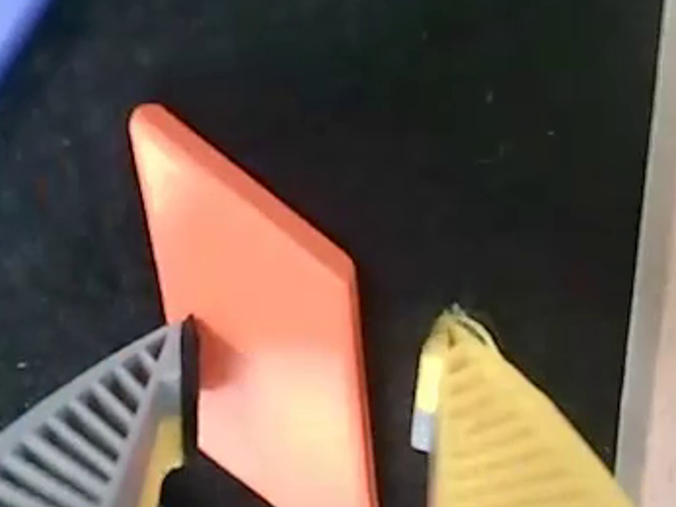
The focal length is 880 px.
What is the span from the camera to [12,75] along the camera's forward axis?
0.354ft

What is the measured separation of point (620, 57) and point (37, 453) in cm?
8.4

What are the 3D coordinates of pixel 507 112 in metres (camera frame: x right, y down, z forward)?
(0.022, -0.018, 0.116)

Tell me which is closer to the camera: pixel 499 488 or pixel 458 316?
pixel 499 488

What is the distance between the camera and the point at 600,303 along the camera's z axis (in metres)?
0.127

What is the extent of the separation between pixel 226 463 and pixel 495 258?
0.048 meters

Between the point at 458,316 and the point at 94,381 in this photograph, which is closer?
the point at 94,381

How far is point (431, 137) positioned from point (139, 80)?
0.038 meters

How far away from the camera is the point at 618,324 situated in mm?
129

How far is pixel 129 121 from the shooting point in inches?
4.38

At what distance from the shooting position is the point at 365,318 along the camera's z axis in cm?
12.5

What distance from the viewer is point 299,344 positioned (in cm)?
12.0

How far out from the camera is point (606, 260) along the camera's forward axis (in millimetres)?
125

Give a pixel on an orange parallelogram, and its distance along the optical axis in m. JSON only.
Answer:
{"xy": [271, 344], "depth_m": 0.120}

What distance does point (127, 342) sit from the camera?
0.122 metres

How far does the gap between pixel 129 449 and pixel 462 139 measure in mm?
57

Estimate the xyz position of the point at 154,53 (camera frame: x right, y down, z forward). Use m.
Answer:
(-0.023, -0.025, 0.109)
